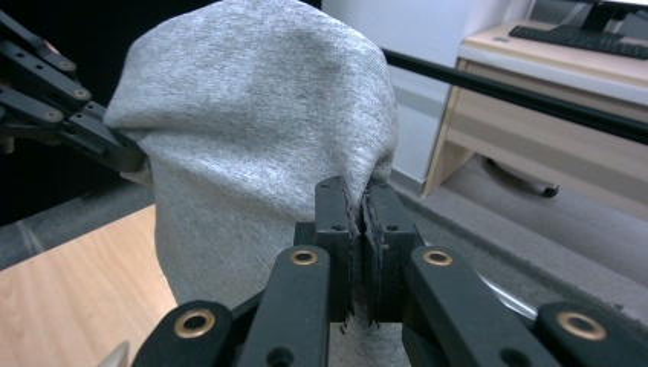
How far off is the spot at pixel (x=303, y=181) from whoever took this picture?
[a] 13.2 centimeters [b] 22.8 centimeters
[a] 13.2 centimeters
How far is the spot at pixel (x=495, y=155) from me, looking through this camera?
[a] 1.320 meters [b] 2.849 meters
[a] 1.320 meters
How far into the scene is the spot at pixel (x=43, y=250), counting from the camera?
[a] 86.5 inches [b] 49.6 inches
[b] 49.6 inches
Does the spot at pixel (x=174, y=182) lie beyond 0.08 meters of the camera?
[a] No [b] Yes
[b] Yes
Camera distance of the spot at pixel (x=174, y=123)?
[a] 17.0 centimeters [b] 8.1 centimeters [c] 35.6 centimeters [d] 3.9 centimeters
[a] 17.0 centimeters
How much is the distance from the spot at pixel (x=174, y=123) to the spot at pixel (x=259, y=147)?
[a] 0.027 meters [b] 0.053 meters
[b] 0.053 meters
